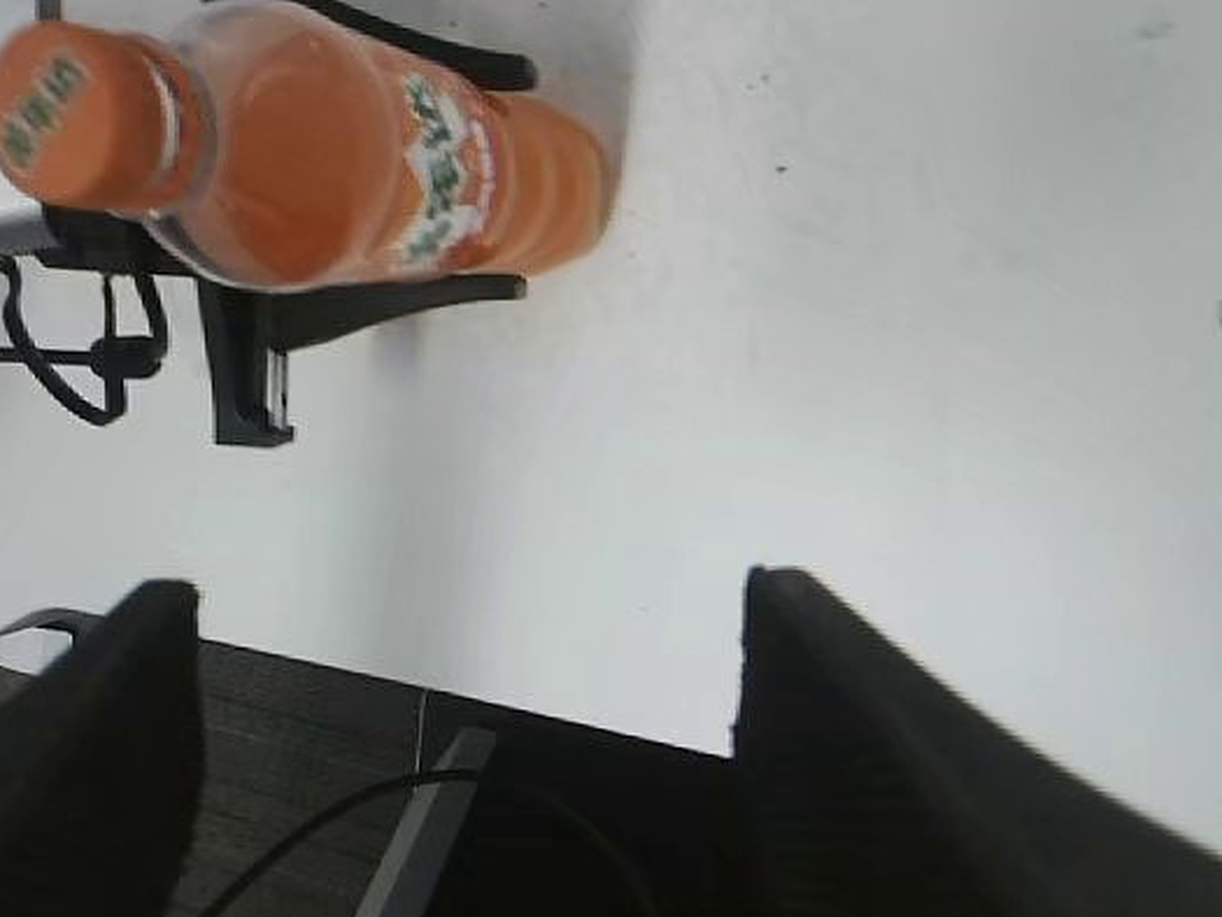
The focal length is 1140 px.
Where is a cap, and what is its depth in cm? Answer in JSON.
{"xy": [96, 124], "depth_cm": 18.8}
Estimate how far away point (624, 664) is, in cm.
40.8
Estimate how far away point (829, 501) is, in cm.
37.7
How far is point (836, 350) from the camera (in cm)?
37.2
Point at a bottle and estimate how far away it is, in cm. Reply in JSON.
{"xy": [287, 152], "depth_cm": 22.1}
